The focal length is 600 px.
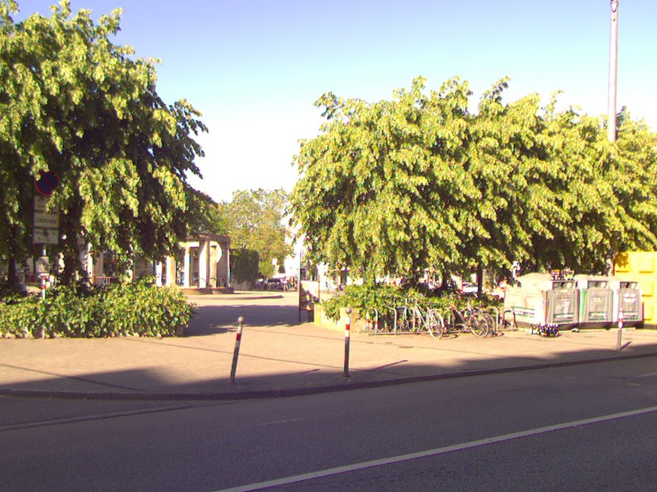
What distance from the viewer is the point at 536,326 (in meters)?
17.1

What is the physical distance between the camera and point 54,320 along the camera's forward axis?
42.0 ft

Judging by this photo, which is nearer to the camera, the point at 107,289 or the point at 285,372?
the point at 285,372

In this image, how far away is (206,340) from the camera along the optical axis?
12.7m

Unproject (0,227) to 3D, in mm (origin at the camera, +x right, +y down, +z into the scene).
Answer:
(-7504, -416, 12985)

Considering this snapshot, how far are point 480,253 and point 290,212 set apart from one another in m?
5.65

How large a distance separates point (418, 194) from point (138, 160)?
24.7 feet

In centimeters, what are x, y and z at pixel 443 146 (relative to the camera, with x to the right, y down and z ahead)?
(317, -266, 1733)

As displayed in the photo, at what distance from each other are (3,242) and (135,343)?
14.0 feet

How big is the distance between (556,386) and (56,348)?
8.58 meters

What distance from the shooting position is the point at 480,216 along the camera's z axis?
705 inches

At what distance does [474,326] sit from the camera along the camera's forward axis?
53.8ft

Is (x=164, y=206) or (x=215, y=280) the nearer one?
(x=164, y=206)

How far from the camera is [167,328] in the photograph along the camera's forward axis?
13.9 m

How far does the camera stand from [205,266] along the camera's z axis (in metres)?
34.3

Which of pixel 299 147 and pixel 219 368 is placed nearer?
pixel 219 368

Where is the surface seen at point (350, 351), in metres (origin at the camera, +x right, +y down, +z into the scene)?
(0.42, 2.03, 11.92)

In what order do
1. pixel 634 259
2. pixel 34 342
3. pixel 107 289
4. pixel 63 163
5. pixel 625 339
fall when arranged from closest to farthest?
pixel 34 342
pixel 63 163
pixel 107 289
pixel 625 339
pixel 634 259

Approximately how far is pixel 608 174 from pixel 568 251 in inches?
105

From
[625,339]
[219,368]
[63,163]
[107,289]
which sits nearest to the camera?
[219,368]

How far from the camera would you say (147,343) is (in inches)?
470

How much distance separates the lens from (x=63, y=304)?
1294 cm

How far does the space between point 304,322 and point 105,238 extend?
6513 mm
